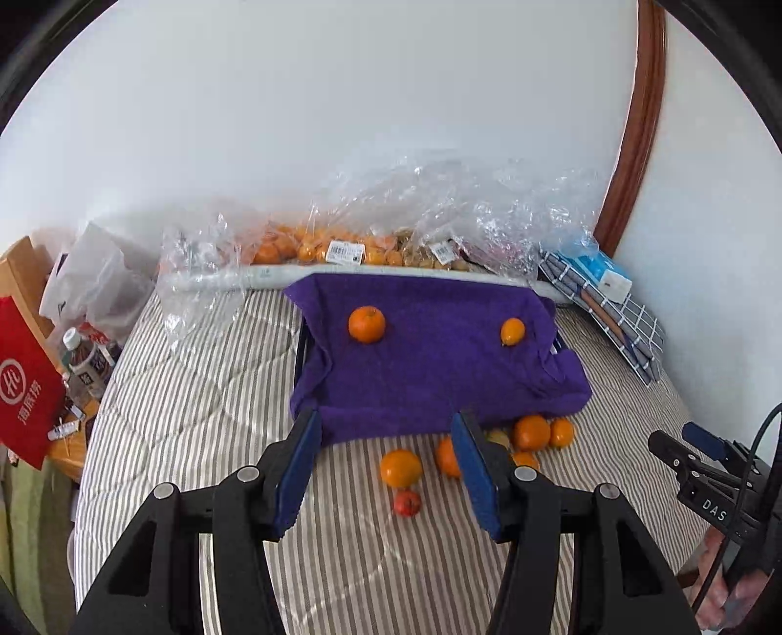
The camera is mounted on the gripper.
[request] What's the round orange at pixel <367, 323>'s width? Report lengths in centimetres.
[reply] 4.3cm
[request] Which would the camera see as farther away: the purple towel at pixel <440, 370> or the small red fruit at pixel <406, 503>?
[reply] The purple towel
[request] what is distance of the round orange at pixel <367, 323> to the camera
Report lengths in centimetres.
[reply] 32.8cm
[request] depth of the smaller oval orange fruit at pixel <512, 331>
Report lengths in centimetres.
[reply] 36.0cm
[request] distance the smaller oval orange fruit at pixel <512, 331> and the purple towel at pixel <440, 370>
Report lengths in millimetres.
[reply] 115mm
